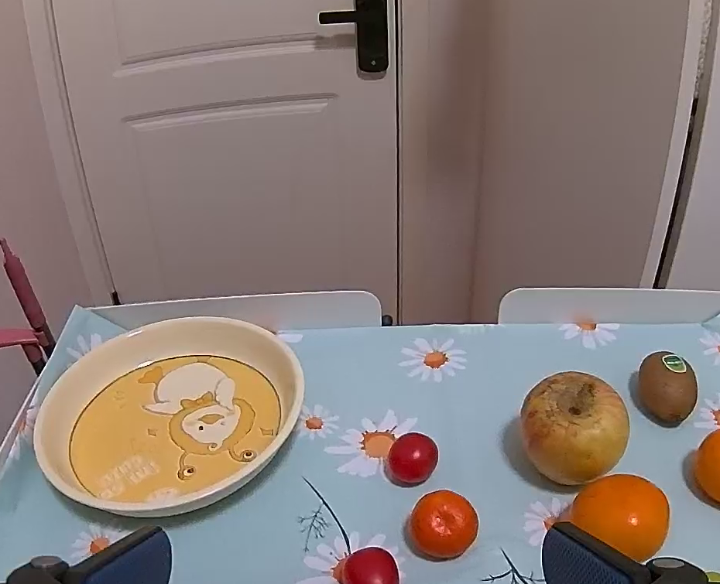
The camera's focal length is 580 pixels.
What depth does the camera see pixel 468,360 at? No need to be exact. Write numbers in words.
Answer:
forty-six centimetres
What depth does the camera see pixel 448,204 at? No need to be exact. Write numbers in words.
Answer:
one hundred thirty-eight centimetres
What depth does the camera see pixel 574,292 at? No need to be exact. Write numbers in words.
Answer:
forty-nine centimetres
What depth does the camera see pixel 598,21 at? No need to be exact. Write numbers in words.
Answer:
sixty-one centimetres
